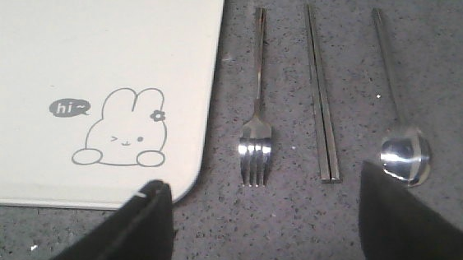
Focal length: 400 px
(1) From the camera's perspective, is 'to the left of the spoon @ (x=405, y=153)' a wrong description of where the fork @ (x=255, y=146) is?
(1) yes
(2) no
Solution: (2)
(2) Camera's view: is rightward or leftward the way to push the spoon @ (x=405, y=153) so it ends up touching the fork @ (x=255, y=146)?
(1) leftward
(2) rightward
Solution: (1)
